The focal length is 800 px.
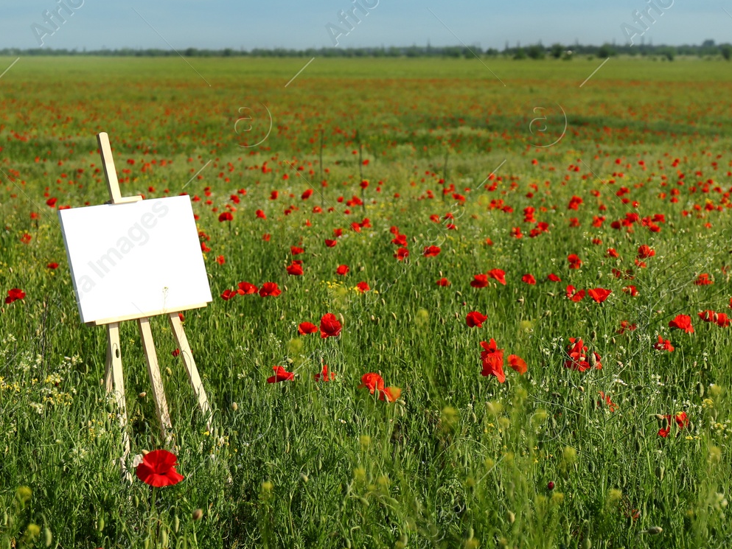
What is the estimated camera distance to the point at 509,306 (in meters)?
4.58

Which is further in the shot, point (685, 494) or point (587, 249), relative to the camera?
point (587, 249)

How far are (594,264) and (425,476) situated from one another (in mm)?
2892

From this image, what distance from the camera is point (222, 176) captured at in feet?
44.1

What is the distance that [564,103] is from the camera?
33649mm

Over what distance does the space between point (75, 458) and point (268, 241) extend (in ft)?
12.6

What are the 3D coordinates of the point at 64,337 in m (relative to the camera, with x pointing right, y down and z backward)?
(-1.57, 0.33, -4.22)

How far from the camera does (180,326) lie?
10.8 ft

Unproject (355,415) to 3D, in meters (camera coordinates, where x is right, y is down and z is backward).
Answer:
(-0.04, 0.52, -2.96)

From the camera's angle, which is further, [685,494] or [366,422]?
[366,422]

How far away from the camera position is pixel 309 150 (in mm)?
18574

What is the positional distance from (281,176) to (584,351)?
10.5 m

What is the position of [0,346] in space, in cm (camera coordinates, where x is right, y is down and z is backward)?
(-178, 35, -397)

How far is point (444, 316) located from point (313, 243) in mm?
2038

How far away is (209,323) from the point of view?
4.28 meters

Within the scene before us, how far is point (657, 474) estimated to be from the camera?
2.57 meters

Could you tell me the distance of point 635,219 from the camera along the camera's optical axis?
6.37 meters

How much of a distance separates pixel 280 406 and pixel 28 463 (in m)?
0.88

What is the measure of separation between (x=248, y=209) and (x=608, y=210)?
3709 mm

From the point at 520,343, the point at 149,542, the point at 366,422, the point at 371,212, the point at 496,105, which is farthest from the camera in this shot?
the point at 496,105

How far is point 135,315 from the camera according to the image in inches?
123

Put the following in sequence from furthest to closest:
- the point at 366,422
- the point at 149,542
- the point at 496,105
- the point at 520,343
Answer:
the point at 496,105
the point at 520,343
the point at 366,422
the point at 149,542

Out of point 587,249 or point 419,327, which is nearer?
point 419,327
